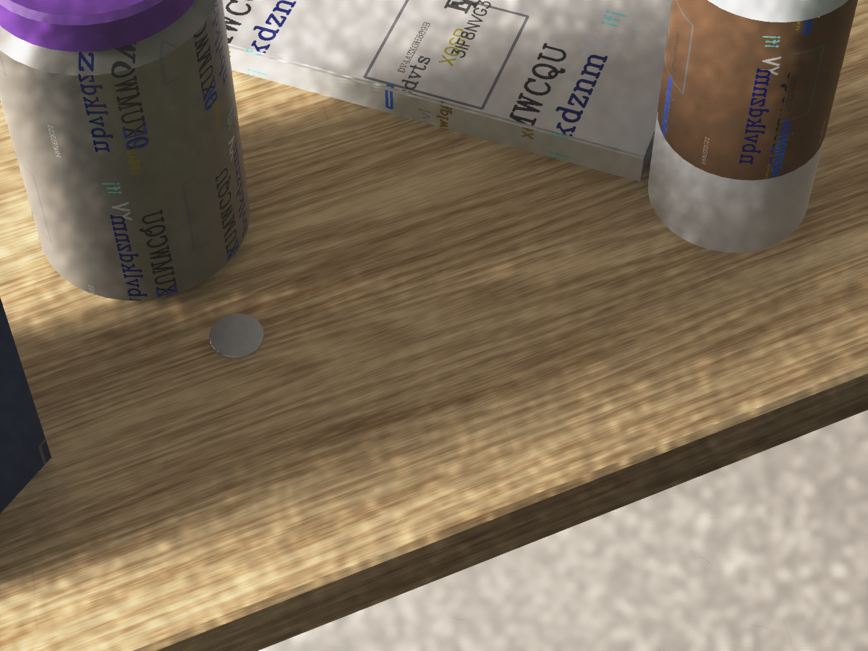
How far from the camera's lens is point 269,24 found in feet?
2.367

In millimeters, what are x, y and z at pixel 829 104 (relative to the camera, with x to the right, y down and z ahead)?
(135, -76, 625)

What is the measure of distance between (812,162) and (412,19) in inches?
6.84

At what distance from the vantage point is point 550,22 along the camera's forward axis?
0.721m

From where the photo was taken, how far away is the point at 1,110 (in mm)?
713

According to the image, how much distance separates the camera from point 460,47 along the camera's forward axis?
28.07 inches

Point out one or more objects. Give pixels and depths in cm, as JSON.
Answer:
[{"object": "coin", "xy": [236, 336], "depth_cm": 64.4}]

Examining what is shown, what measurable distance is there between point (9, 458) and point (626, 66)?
0.280 meters

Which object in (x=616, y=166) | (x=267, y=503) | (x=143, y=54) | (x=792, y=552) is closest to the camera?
(x=143, y=54)

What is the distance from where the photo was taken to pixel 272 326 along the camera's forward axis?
2.128ft

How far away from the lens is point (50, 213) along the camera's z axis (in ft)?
2.044

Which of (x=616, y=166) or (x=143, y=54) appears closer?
(x=143, y=54)

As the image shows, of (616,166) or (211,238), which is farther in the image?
(616,166)

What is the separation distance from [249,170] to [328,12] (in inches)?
3.06

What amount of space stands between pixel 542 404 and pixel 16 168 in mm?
225

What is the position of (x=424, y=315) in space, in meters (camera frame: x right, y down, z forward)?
(-0.003, -0.003, 0.651)

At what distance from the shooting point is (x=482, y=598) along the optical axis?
148.5 centimetres

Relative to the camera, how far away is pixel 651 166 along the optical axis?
67.6 cm
